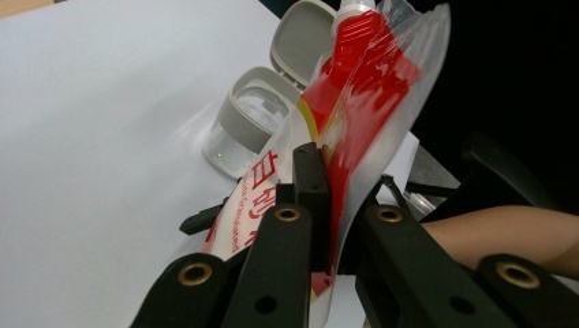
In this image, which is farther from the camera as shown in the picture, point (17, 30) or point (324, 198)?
point (17, 30)

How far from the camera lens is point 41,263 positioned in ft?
0.752

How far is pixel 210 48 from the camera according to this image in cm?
42.2

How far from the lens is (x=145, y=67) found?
356 mm

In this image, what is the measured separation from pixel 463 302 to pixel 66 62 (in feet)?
1.305

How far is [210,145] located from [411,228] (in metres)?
0.294

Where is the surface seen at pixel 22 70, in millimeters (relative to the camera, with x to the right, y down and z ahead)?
(-262, -92, 289)

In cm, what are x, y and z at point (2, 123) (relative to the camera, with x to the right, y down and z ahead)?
(-25.4, -3.6, 26.0)

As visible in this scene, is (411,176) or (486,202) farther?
(411,176)

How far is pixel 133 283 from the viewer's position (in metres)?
0.251

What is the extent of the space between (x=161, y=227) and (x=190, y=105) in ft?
0.504

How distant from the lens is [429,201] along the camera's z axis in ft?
5.428

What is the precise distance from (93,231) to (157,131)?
0.394ft

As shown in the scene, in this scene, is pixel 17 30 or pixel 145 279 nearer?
pixel 145 279

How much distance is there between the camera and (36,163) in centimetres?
25.8

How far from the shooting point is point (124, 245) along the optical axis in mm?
261

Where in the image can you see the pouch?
[355, 89]

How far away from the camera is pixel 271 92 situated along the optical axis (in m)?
0.317
